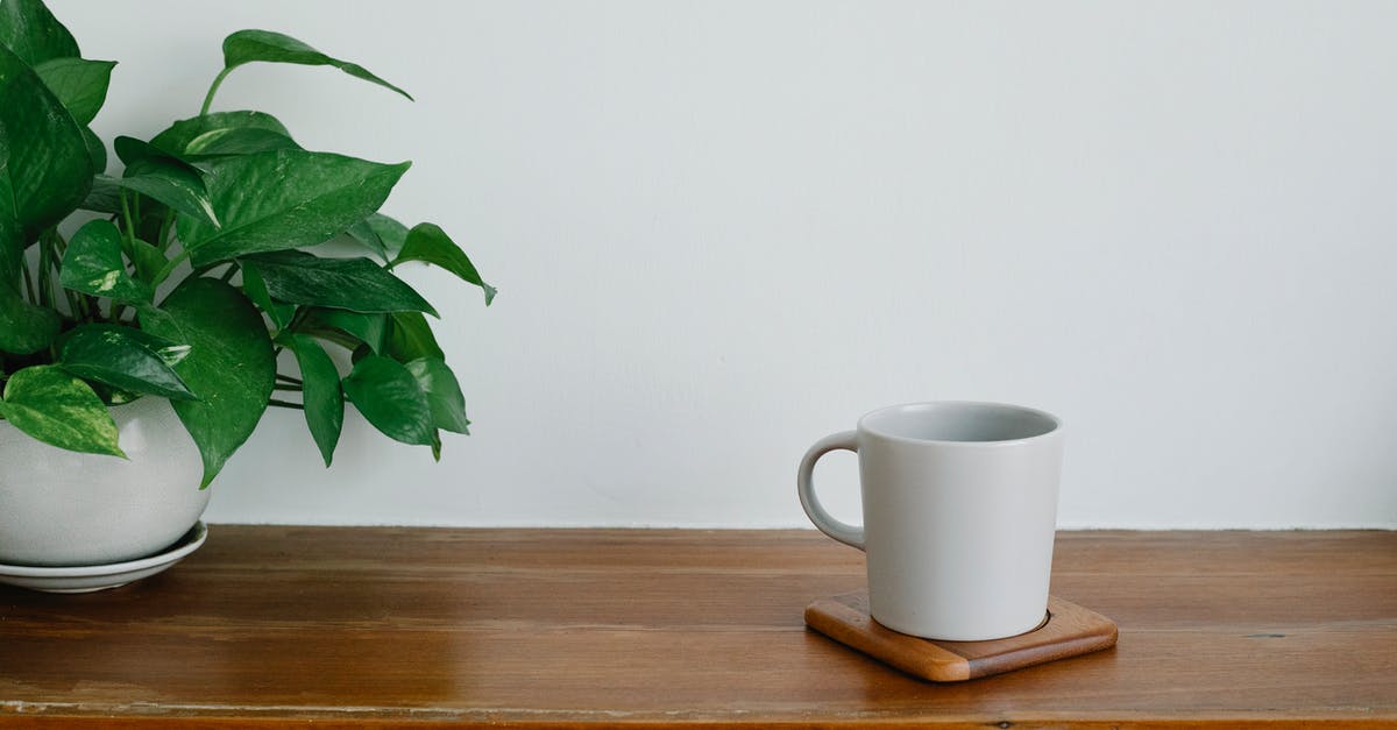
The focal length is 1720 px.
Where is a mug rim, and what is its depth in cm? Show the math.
Pixel: (962, 444)
Edge pixels: (858, 423), (1062, 425)
Span in pixels = sqrt((1062 - 858)^2 + (425 - 423)^2) = 204 px
True span ≈ 8.4 cm
Depth = focal length * true span / span in pixels = 1720 * 8.4 / 204 = 70.8 cm
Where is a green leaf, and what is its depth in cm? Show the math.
Pixel: (285, 200)
Edge pixels: (179, 228), (405, 169)
Span in pixels = sqrt((405 - 179)^2 + (228 - 169)^2) = 234 px
True span ≈ 9.5 cm
Depth = focal length * true span / span in pixels = 1720 * 9.5 / 234 = 69.8 cm
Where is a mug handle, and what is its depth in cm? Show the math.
Pixel: (809, 488)
Edge pixels: (823, 438), (832, 537)
Span in pixels = sqrt((832 - 823)^2 + (537 - 438)^2) = 99 px
True span ≈ 4.3 cm
Depth = focal length * true span / span in pixels = 1720 * 4.3 / 99 = 74.7 cm
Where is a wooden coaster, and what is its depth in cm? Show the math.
Pixel: (962, 654)
Edge pixels: (805, 621), (1115, 644)
Span in pixels = sqrt((1115 - 805)^2 + (644 - 621)^2) = 311 px
True span ≈ 12.5 cm
Depth = focal length * true span / span in pixels = 1720 * 12.5 / 311 = 69.1 cm
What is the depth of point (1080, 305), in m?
0.886
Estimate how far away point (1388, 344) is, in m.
0.898
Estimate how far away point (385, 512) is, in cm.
90.2
